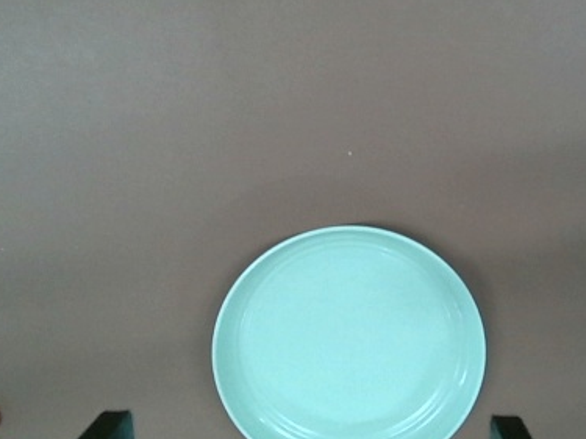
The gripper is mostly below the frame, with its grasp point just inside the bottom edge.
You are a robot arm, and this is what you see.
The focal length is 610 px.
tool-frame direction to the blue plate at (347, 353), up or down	down
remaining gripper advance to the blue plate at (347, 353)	28.7 cm
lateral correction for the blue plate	0.6 cm right
